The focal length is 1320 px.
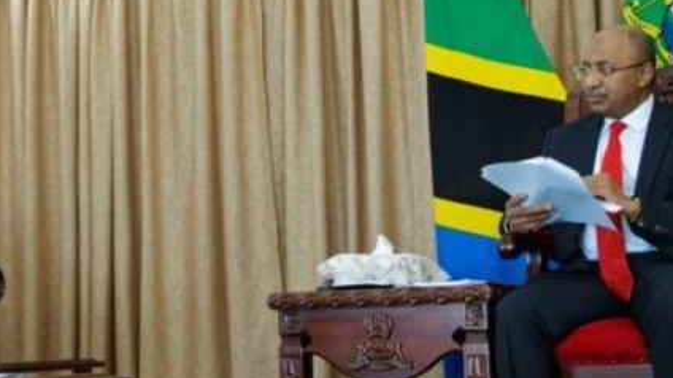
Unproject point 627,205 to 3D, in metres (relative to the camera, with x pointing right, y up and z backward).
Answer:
(0.66, -0.04, -3.04)

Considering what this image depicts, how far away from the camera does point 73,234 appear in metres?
5.10

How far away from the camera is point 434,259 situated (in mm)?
4423

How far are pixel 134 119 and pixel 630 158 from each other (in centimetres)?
232

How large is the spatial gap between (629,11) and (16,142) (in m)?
2.61

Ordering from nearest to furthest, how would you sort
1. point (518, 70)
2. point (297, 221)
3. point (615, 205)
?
point (615, 205) → point (518, 70) → point (297, 221)

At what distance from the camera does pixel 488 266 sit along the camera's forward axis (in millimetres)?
3865

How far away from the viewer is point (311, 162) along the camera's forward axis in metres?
4.63

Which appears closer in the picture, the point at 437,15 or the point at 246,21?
the point at 437,15

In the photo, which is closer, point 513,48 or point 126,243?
point 513,48

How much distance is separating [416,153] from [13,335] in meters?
1.82

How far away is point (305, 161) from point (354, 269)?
4.41 feet

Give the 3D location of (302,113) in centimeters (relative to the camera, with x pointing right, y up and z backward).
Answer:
(-12, 27, -469)

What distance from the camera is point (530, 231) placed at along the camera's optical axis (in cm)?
323

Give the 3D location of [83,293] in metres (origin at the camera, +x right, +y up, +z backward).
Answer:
(-0.97, -0.40, -5.03)

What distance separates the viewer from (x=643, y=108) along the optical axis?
3359 millimetres

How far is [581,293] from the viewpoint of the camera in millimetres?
3100

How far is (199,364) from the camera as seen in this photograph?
479cm

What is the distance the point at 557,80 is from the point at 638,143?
614 mm

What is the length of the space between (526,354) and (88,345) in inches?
96.7

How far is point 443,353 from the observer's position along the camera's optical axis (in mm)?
3114

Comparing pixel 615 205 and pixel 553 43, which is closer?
pixel 615 205

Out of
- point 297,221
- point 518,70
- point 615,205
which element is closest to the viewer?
point 615,205
